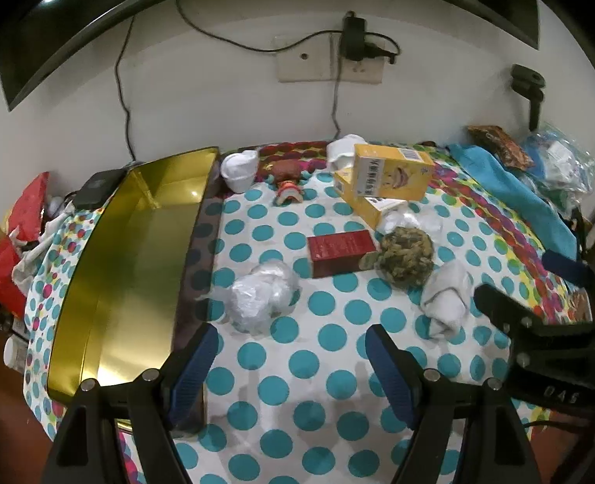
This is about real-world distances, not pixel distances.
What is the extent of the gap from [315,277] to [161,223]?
0.215m

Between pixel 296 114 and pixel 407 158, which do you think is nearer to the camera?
pixel 407 158

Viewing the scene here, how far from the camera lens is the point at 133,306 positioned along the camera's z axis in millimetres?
202

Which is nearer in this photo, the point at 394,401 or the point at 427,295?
the point at 394,401

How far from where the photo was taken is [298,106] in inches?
13.94

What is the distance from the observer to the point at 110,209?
0.241 meters

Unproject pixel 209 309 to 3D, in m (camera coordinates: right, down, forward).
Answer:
(-0.082, 0.061, 0.204)

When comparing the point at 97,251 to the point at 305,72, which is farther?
the point at 305,72

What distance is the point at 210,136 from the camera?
14.95 inches

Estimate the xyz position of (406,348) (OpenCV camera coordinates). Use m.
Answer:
(0.093, 0.087, 0.171)

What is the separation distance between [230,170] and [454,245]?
29.1cm

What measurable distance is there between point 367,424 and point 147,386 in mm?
155

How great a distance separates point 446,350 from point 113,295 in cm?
34.9

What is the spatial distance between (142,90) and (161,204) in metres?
0.223

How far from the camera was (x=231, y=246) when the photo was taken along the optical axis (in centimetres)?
25.2

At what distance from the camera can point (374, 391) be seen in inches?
5.92

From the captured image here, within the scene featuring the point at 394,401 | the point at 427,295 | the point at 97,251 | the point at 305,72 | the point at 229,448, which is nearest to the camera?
the point at 394,401

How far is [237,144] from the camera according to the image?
0.400 m

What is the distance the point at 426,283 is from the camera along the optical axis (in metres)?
0.193

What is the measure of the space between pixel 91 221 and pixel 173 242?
0.219 meters

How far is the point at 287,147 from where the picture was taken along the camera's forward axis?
1.277 feet

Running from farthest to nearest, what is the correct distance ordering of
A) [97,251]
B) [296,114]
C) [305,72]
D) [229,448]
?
[296,114]
[305,72]
[97,251]
[229,448]

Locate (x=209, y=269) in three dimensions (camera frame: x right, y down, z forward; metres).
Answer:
(-0.086, 0.026, 0.222)
